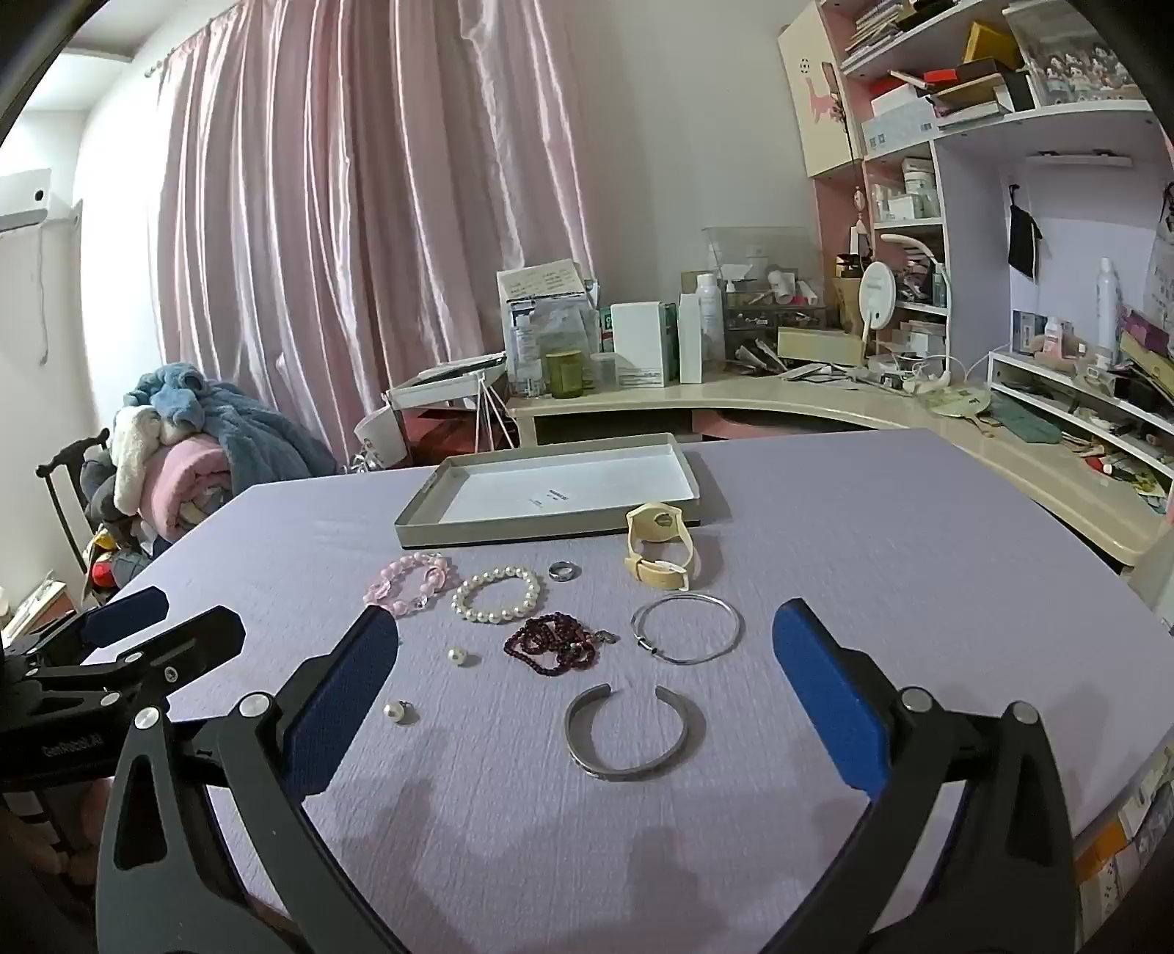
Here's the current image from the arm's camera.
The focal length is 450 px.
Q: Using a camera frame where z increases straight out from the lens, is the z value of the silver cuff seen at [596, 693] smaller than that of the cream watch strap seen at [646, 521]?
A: yes
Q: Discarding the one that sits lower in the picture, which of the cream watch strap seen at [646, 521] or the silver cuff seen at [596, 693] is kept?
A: the cream watch strap
